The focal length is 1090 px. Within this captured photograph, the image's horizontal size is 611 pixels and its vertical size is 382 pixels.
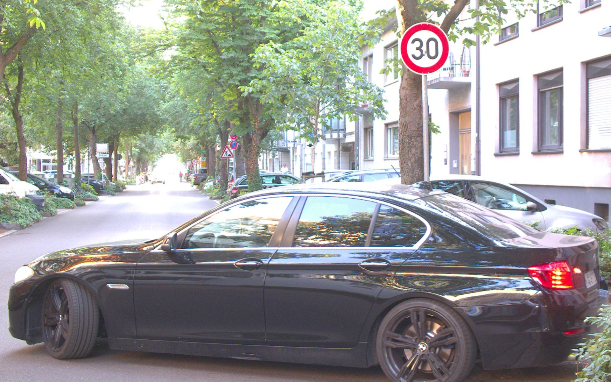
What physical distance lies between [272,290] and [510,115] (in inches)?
908

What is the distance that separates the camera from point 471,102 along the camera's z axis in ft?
111

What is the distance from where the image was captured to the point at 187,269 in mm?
8204

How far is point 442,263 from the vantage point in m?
7.46

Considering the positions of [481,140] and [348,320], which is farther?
[481,140]

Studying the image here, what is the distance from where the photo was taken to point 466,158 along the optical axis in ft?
116

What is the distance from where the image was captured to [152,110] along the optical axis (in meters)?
77.5

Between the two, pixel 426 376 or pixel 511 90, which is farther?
pixel 511 90

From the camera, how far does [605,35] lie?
897 inches

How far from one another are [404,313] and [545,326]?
0.95 m

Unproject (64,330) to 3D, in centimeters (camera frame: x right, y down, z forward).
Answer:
(-193, 115, 882)

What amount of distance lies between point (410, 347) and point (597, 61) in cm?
1712

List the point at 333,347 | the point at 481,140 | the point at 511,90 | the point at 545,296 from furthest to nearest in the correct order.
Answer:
the point at 481,140 > the point at 511,90 > the point at 333,347 > the point at 545,296

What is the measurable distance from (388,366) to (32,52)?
3104 cm

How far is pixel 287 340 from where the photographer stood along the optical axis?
7864mm

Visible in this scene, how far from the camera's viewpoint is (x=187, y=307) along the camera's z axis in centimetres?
820

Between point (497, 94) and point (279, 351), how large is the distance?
23605 millimetres

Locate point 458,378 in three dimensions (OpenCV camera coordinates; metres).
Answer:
(1.04, 1.27, 7.31)

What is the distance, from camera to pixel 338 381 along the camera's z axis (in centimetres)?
809

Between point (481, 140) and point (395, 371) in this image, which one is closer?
point (395, 371)

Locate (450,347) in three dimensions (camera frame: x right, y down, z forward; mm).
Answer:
(982, 1065, 7278)

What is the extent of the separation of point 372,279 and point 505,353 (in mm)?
1038

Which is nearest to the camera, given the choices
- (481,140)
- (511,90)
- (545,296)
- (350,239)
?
(545,296)
